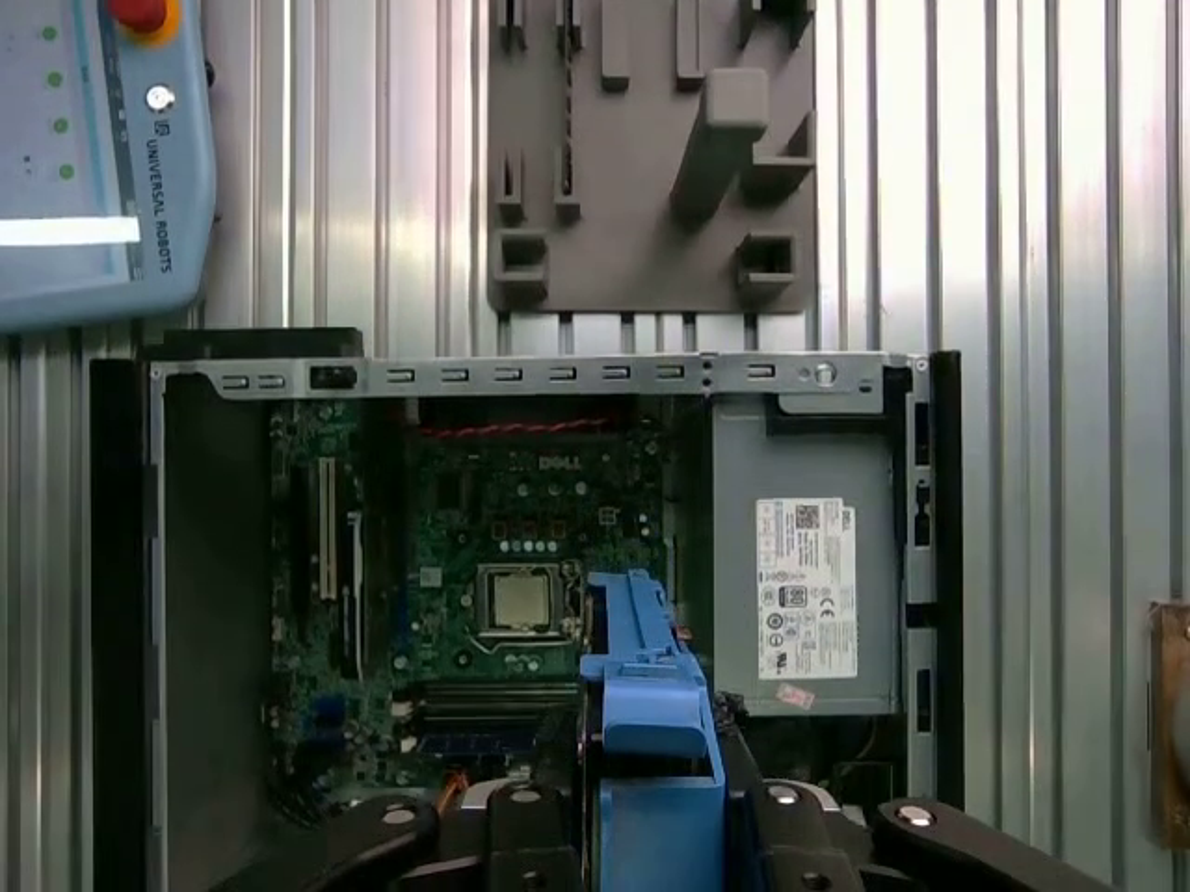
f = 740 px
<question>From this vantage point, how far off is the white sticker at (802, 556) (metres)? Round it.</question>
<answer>0.32m.</answer>
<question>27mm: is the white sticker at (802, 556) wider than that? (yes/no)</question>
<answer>Yes.</answer>
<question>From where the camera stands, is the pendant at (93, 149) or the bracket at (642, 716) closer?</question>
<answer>The bracket.</answer>
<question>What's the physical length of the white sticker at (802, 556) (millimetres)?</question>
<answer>77mm.</answer>
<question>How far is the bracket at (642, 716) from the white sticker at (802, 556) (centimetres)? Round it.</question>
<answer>20cm.</answer>
